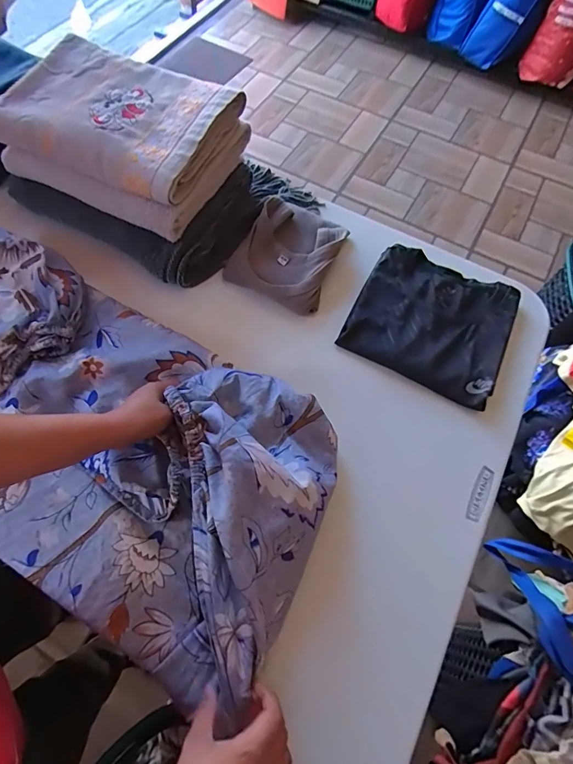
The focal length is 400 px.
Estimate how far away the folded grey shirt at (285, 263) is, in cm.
65.4
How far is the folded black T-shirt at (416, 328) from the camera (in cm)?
61.7
